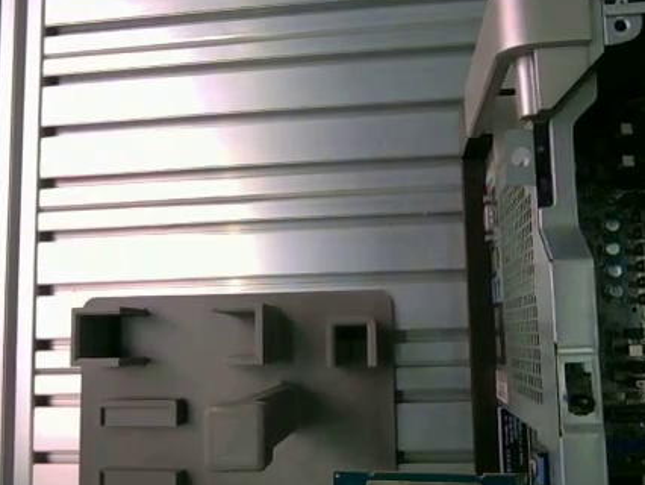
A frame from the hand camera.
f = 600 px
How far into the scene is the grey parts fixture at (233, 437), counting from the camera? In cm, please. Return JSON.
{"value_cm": 25.7}
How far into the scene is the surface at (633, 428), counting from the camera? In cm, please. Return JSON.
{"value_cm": 34.4}
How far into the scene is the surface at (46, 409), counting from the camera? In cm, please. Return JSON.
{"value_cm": 42.1}
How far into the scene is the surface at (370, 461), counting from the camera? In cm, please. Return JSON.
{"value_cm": 38.0}
